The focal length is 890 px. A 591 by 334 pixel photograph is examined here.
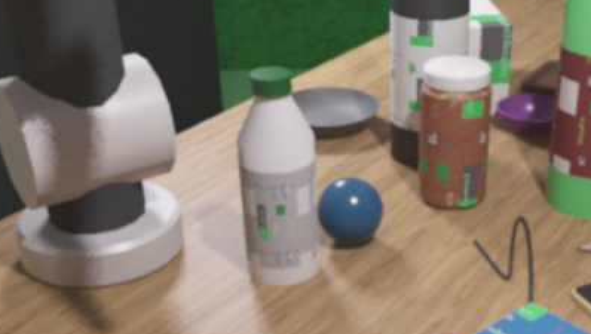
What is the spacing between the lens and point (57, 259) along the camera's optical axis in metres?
0.707

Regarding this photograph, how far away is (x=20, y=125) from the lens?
0.663 metres

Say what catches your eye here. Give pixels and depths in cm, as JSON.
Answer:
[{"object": "bottle", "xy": [278, 183], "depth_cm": 67.0}, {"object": "bowl", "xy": [334, 109], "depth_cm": 103.0}]

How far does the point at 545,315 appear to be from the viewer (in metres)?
0.587

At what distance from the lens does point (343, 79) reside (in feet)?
3.727

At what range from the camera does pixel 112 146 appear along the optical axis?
691 millimetres

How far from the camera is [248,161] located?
670 millimetres

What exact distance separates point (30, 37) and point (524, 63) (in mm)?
705

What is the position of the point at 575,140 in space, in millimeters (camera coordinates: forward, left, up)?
(757, -242, 24)

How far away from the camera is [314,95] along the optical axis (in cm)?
104.0

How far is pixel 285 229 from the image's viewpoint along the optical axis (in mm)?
687

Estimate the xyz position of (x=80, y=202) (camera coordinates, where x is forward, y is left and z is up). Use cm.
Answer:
(71.4, 16.5, -2.8)
